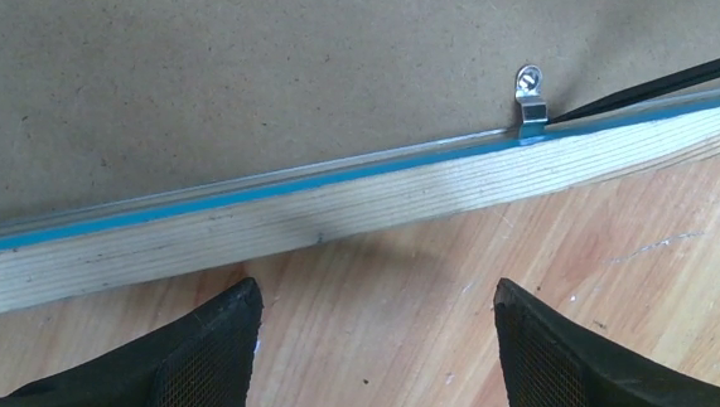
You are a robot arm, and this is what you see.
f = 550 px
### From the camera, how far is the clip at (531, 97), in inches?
roughly 6.0 in

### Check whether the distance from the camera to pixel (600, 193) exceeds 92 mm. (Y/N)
Y

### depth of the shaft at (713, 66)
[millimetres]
roughly 133 mm

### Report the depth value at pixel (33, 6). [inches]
roughly 4.6 in

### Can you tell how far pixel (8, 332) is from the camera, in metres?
roughly 0.136 m

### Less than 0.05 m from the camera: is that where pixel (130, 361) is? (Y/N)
N

